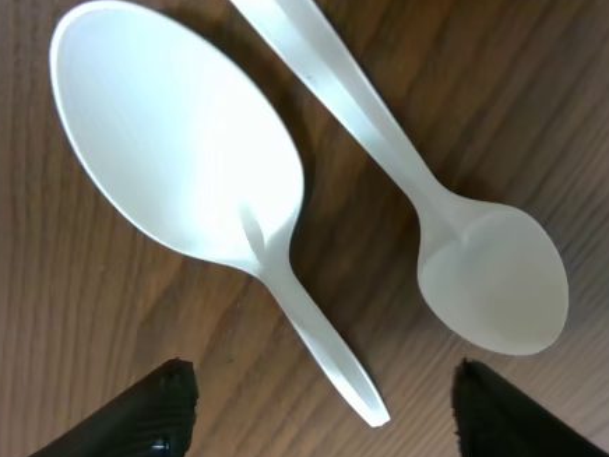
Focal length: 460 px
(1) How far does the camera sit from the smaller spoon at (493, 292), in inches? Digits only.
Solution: 5.1
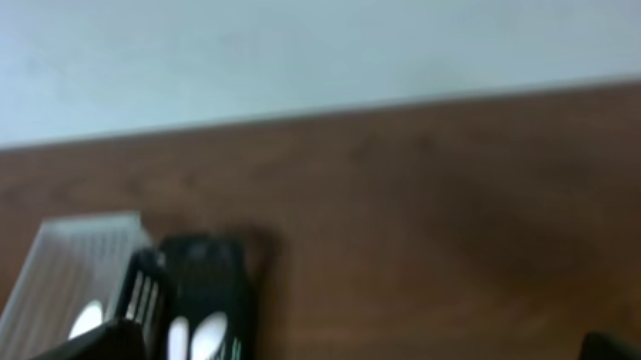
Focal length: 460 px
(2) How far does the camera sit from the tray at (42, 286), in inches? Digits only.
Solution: 21.0
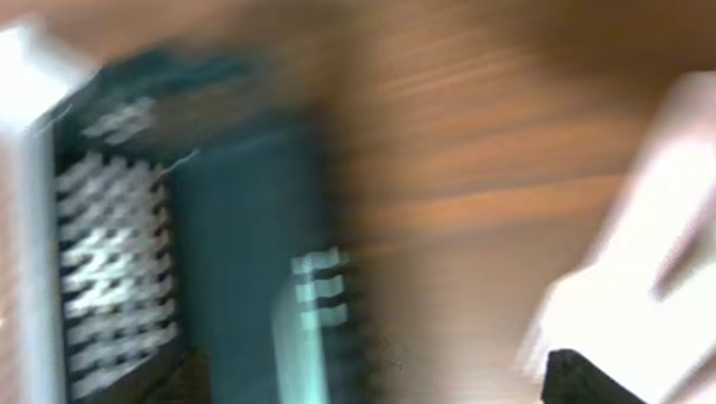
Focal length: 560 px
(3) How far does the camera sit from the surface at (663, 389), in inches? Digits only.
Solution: 9.5
